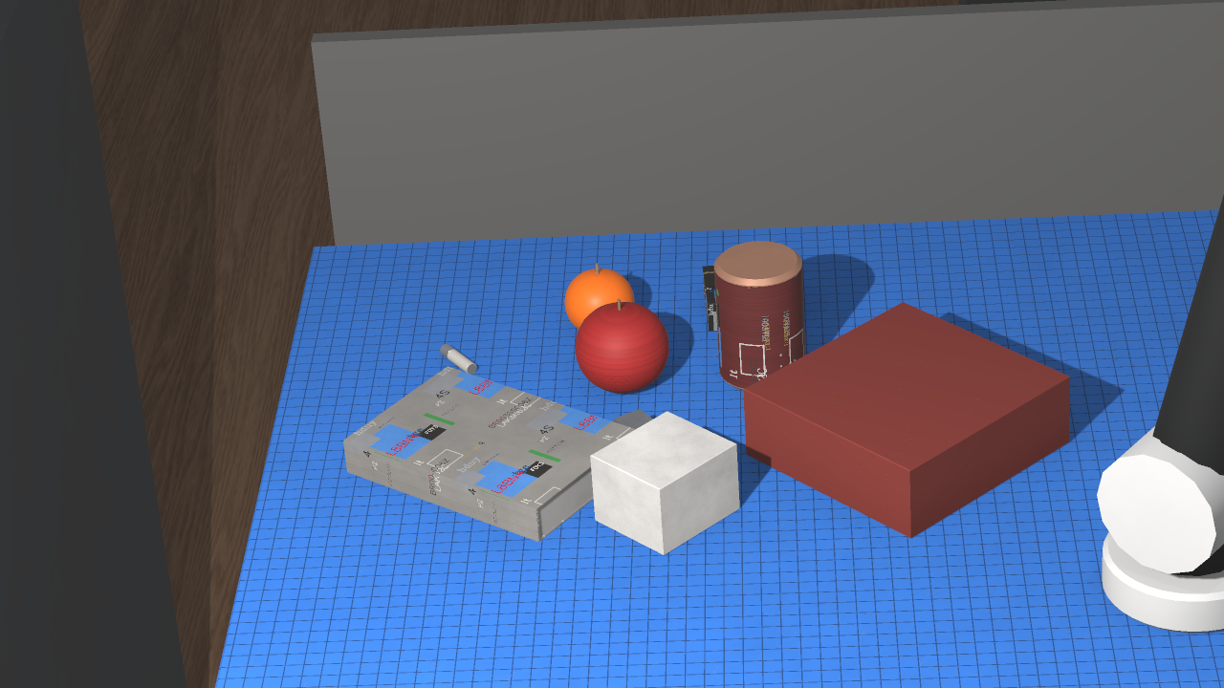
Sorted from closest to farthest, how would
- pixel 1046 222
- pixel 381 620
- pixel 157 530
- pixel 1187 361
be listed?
pixel 1187 361
pixel 381 620
pixel 1046 222
pixel 157 530

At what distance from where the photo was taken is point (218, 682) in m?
2.426

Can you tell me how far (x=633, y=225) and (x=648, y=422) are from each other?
0.647m

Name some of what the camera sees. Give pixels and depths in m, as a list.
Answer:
- can (758,311): 2.691 m

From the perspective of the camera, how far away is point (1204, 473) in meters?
2.345

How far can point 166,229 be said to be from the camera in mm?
4503

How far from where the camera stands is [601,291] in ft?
9.190

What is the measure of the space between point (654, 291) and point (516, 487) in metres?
0.377

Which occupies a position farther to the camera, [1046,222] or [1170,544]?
[1046,222]

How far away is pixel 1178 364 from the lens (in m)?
2.333

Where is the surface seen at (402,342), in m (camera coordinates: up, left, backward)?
(0.001, 0.184, -2.847)

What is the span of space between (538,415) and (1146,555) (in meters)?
0.539

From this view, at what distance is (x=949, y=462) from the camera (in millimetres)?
2533

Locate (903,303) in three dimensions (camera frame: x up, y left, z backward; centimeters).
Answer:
(3.4, -24.5, -272.4)

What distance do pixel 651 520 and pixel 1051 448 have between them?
1.126 ft

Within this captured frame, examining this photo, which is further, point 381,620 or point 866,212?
point 866,212

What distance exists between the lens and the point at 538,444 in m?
2.628

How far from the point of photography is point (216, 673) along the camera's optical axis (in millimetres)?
3589
